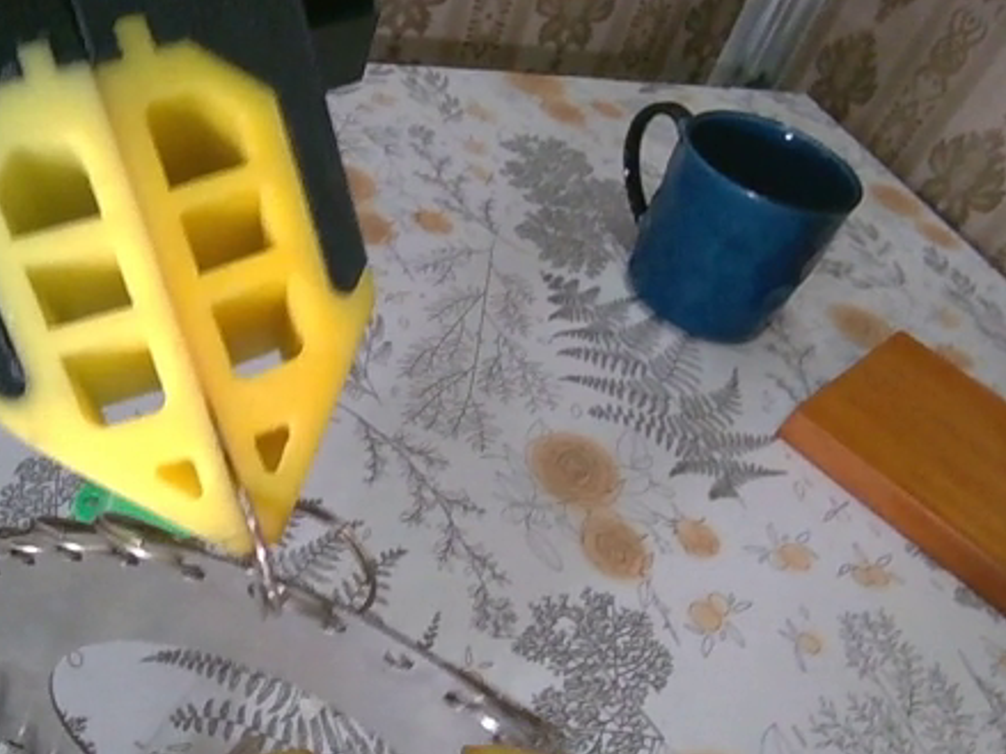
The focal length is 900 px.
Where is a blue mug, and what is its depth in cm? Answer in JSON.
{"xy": [752, 198], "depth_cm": 39.7}
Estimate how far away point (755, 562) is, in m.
0.368
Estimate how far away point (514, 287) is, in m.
0.461
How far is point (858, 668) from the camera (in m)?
0.343
